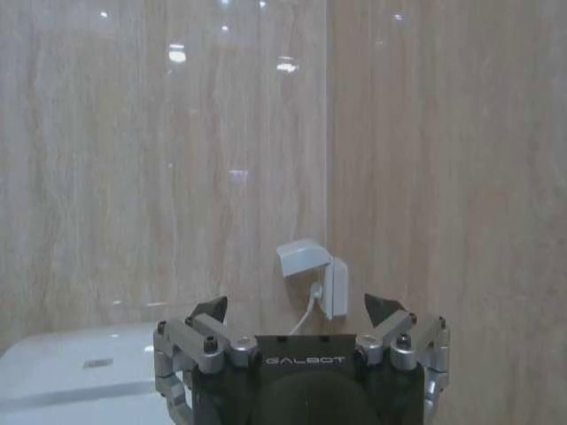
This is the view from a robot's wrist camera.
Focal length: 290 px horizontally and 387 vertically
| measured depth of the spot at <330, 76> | 70.9 centimeters. |
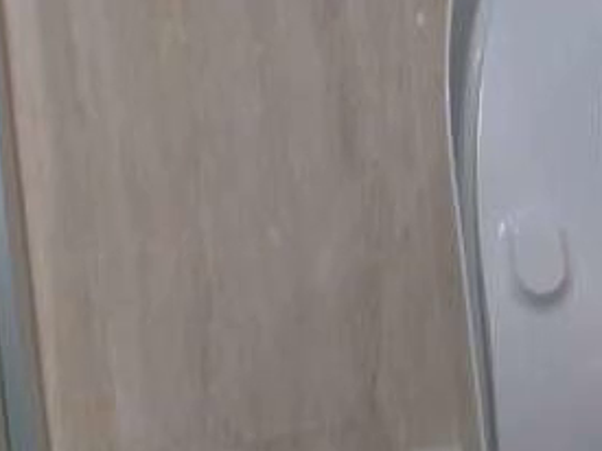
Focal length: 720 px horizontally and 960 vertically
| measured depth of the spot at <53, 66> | 76.4 centimeters. |
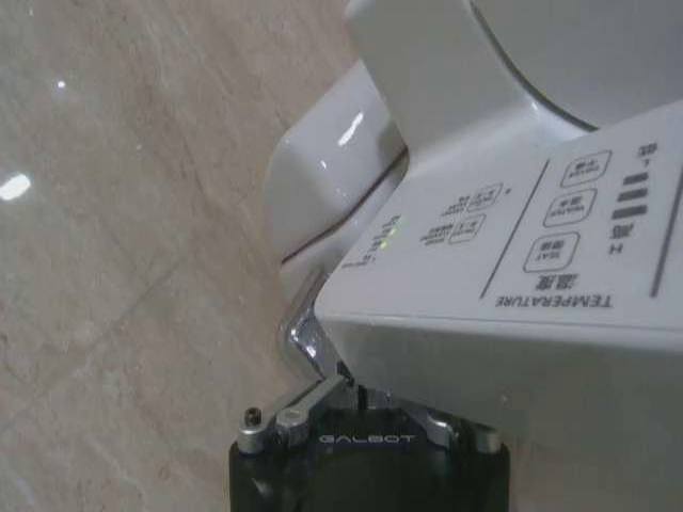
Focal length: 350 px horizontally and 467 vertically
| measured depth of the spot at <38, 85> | 42.7 centimeters. |
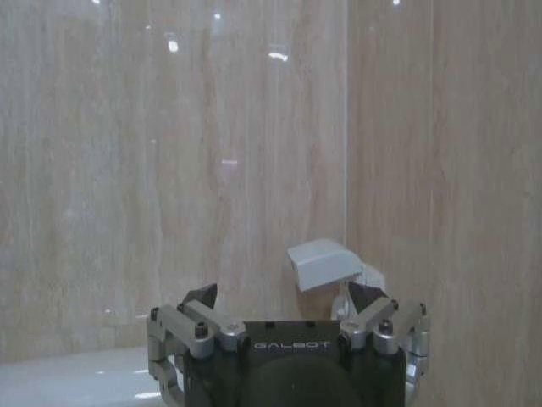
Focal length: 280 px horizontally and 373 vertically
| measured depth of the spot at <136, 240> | 50.0 centimeters. |
